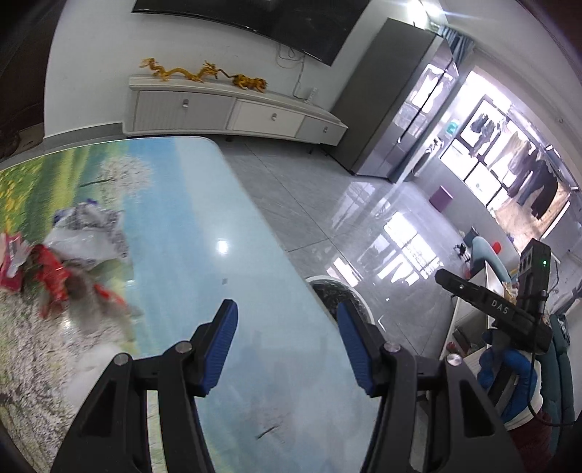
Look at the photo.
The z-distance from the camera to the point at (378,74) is 148 cm.
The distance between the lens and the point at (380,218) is 168 cm.
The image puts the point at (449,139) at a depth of 285 cm.
